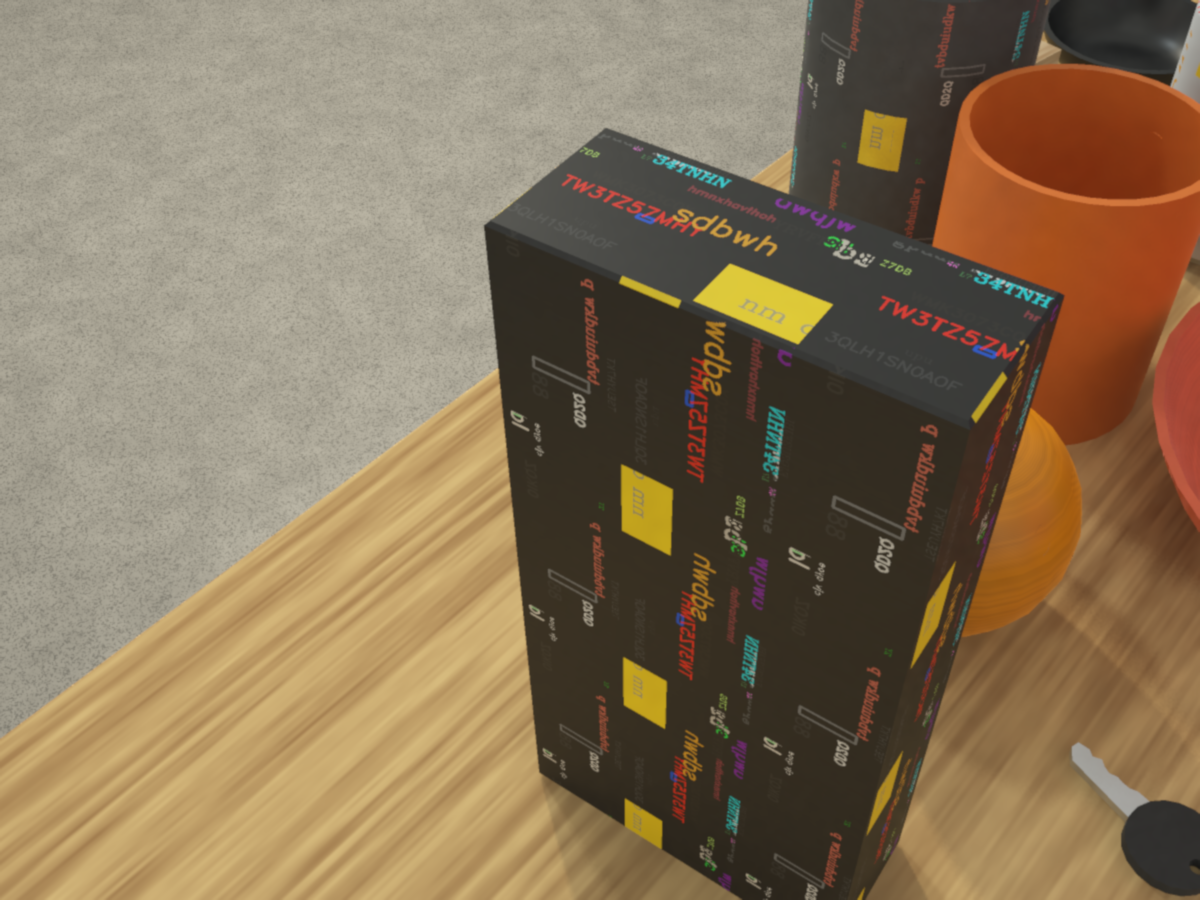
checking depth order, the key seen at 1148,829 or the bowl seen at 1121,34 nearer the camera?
The key

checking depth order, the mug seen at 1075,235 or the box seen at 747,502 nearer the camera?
The box

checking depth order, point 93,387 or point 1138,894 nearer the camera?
Point 1138,894

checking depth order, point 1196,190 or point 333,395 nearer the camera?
Point 1196,190

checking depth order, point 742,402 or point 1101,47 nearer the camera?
Point 742,402

